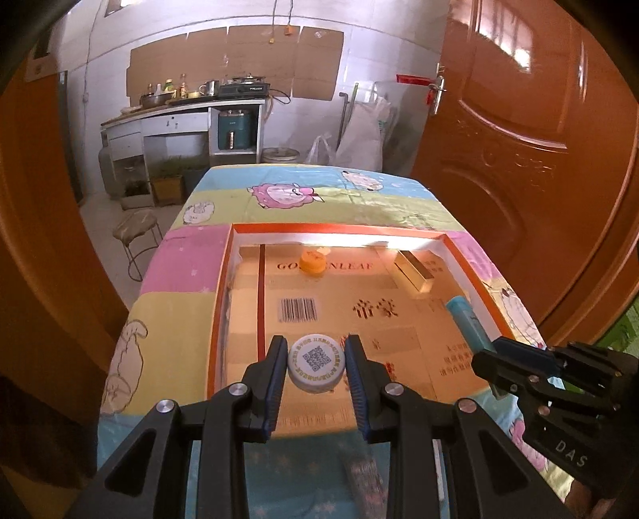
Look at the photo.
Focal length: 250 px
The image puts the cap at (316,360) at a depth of one hundred thirteen millimetres.
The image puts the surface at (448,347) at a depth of two hundred twenty-one millimetres.
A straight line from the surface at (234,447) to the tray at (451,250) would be three hundred forty-eight millimetres long.
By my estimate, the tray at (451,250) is three hundred twelve millimetres from the camera.
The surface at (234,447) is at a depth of fifty-four millimetres.
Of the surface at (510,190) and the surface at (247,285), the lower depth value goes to the surface at (247,285).
